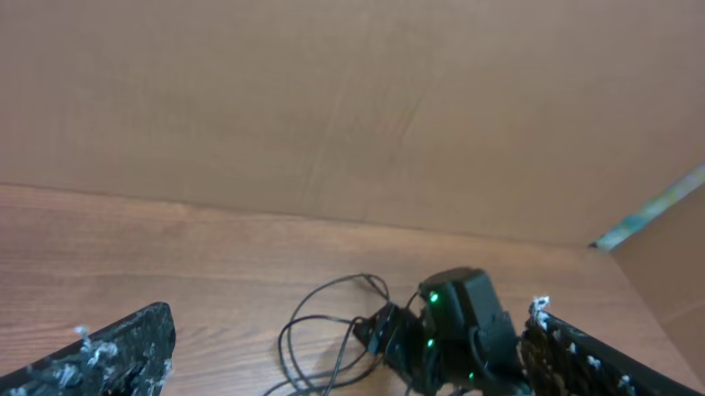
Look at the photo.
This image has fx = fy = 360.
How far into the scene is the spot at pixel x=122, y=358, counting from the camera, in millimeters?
About 75 millimeters.

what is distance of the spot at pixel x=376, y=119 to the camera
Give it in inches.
About 24.5 inches.

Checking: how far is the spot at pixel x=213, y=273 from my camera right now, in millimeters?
About 633 millimeters.

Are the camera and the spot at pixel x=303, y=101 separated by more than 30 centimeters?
Yes.

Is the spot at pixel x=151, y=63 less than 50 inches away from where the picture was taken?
Yes.

